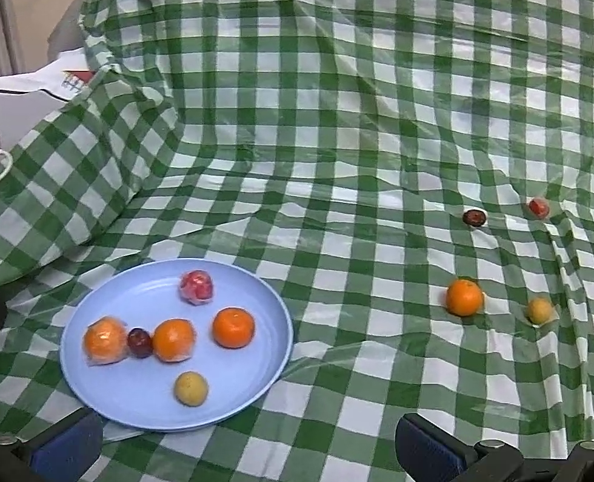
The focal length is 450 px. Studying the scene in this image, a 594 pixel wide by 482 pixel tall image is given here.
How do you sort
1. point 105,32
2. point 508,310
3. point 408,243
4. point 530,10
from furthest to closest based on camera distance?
point 105,32
point 530,10
point 408,243
point 508,310

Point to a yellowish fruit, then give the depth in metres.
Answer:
(540, 310), 0.425 metres

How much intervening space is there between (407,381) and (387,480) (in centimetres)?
9.7

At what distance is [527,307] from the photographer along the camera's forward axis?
448mm

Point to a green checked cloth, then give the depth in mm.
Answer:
(374, 114), 652 mm

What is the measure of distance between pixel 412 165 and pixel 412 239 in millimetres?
158

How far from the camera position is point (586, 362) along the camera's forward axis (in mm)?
365

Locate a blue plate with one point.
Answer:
(131, 405)

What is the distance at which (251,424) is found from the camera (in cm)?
32.7

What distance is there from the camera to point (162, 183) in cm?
62.9

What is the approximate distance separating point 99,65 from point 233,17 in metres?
0.217

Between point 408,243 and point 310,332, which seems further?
point 408,243

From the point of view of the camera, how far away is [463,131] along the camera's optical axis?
0.651 m

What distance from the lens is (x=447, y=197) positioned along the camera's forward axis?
60.7cm

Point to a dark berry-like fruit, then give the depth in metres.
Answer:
[474, 216], 0.561 metres

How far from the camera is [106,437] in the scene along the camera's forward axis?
11.66 inches

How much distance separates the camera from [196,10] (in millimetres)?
641

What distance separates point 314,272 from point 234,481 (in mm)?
249

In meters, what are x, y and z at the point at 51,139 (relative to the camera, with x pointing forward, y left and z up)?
(0.471, 0.283, 0.129)

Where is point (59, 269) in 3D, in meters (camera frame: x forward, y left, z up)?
(0.440, 0.255, -0.025)
